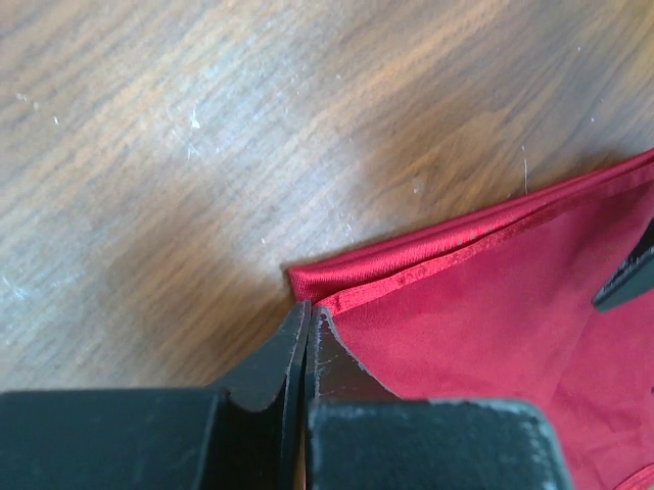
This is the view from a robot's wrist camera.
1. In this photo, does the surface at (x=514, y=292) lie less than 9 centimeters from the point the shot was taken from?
No
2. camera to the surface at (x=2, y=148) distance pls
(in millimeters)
120 millimeters
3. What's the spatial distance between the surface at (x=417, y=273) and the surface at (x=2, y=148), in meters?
0.154 meters
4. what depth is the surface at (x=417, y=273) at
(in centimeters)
17.5 centimeters
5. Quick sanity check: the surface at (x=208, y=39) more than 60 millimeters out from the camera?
Yes
